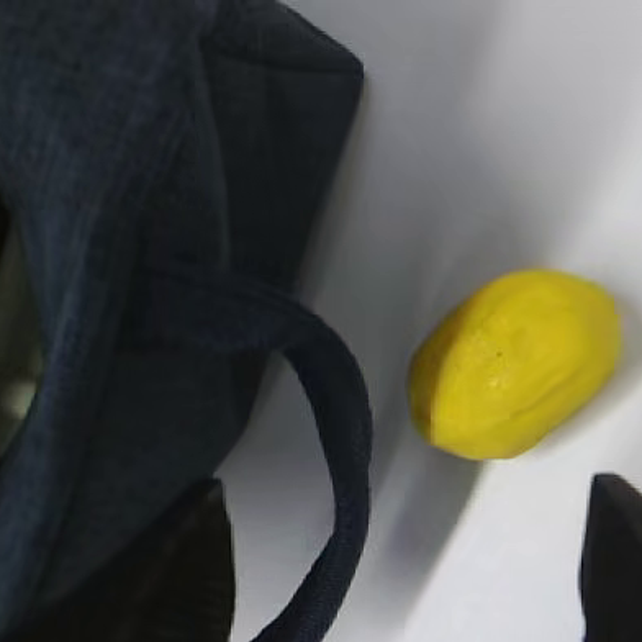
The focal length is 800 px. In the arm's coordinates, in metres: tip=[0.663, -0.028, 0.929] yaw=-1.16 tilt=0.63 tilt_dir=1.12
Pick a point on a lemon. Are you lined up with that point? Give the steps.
Lemon: pixel (526, 351)
Where the gripper would land if lowered vertically: (591, 459)
Error right in the image ≈ -0.010 m
Error up in the image ≈ 0.033 m
Image right, in the arm's axes = (cos(yaw), sin(yaw)) = (cos(-1.16), sin(-1.16)) = (0.399, -0.917)
Image up, in the arm's axes = (-sin(yaw), cos(yaw)) = (0.917, 0.399)
Move = error right × image right + error up × image up = -0.010 × (0.399, -0.917) + 0.033 × (0.917, 0.399) = (0.026, 0.022) m
Goal = tip + move = (0.663, -0.028) + (0.026, 0.022) = (0.689, -0.006) m
Distance to move = √(0.026² + 0.022²) = 0.034 m
Lined up (within 0.02 m)? 0.034 ≥ 0.02, so no
